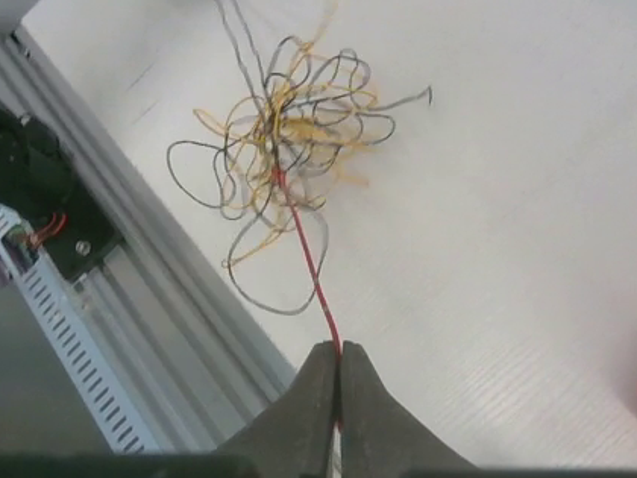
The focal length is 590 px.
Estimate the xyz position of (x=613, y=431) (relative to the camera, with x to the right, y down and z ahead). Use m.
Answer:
(0.197, 0.128, 0.377)

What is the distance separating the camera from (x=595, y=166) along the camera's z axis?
444mm

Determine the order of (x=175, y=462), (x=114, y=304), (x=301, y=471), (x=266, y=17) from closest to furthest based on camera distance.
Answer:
(x=175, y=462), (x=301, y=471), (x=114, y=304), (x=266, y=17)

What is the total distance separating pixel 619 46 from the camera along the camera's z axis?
0.472m

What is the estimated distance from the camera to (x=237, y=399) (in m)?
0.476

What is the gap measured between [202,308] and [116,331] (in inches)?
3.48

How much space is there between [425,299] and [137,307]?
0.859 ft

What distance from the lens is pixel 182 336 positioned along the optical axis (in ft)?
1.683

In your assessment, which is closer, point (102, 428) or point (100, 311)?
point (102, 428)

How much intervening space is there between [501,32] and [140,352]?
1.367ft

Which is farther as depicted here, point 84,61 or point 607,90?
point 84,61

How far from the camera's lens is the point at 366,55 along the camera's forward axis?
0.550 meters

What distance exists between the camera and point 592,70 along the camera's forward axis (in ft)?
1.550

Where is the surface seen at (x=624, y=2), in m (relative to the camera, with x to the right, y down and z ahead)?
(0.247, -0.190, 0.484)

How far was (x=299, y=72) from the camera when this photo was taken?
1.868ft

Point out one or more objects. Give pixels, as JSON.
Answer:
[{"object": "cables", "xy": [291, 132]}]

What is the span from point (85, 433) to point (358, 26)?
0.442m

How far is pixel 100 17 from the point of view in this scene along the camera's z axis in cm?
69.3
